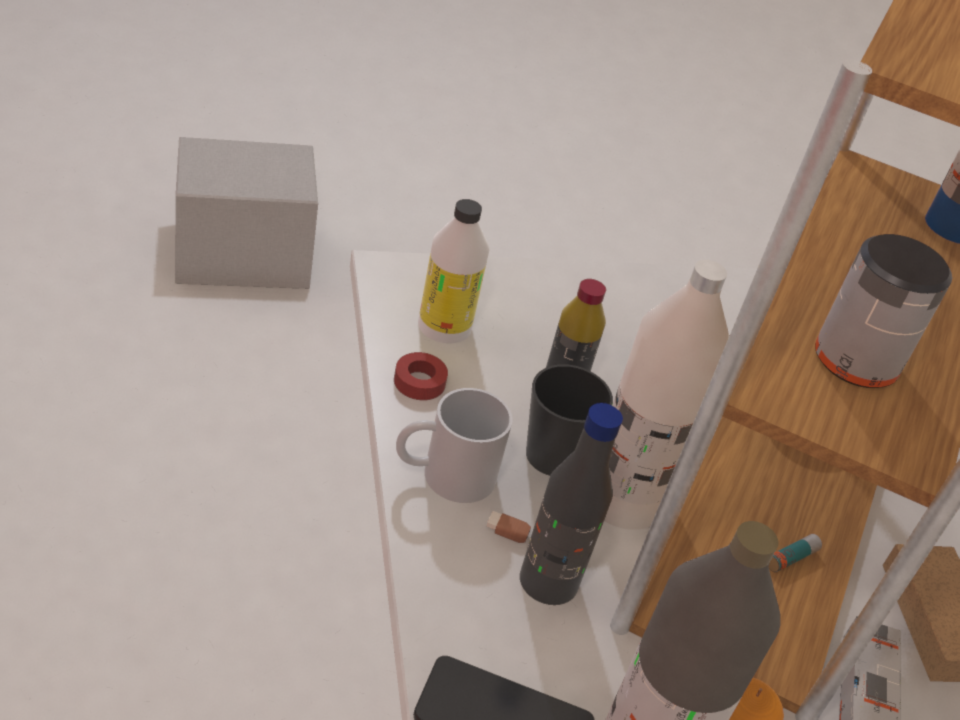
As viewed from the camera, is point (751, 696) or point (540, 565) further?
point (540, 565)

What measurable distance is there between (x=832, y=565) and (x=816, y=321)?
319 mm

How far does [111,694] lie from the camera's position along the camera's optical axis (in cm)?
180.2

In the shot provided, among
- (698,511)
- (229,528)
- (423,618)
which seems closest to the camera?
(423,618)

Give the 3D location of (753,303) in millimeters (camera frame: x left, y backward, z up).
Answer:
(-200, -865, 41)

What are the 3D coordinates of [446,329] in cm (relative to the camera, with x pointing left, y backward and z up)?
(3.9, -139.2, 3.6)

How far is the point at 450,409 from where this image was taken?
1227 mm

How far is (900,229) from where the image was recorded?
118.2 centimetres

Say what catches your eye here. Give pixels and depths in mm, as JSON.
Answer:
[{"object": "cup", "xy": [564, 400], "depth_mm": 1289}, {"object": "battery", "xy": [795, 552], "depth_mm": 1211}]

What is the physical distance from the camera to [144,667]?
6.055 feet

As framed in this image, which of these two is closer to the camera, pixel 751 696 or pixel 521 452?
pixel 751 696

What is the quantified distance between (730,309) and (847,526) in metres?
0.378

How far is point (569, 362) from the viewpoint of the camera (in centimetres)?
133.6

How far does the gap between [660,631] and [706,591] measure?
59 mm

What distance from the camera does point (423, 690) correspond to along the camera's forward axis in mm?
1044

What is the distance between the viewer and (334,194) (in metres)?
2.877

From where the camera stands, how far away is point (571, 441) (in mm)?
1227
